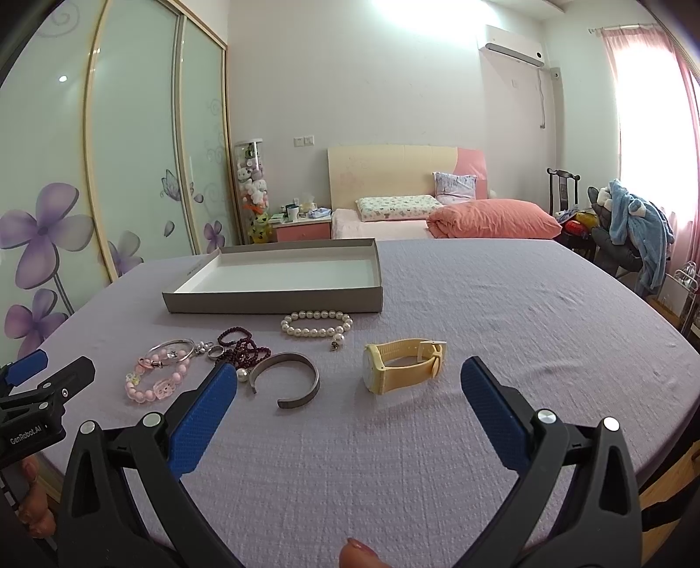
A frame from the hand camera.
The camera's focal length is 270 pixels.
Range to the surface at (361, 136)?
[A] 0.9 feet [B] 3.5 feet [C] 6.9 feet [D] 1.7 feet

[C]

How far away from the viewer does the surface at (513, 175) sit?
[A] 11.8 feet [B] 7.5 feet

[B]

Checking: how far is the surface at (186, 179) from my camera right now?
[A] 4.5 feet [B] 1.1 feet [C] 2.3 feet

[A]

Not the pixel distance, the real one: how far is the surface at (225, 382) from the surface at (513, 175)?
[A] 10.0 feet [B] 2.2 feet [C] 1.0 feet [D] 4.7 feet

[A]

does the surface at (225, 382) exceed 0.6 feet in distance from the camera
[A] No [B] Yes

[A]

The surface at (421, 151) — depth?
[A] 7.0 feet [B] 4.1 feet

[A]

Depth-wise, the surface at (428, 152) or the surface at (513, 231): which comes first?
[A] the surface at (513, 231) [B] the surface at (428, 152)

[A]

